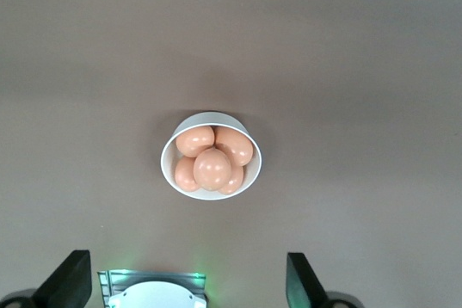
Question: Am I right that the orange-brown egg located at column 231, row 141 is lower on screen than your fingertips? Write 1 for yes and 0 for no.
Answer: 0

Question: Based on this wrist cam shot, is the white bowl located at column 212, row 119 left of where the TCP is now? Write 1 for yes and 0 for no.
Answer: 0

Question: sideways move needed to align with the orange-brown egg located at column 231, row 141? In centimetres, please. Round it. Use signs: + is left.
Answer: -3

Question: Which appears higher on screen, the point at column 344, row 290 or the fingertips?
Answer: the fingertips

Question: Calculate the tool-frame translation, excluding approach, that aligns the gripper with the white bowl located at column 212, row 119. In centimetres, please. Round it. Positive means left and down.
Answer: [-1, -6]

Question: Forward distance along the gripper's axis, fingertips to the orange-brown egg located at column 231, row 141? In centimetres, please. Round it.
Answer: 22

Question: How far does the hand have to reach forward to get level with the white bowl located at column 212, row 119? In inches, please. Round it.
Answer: 9

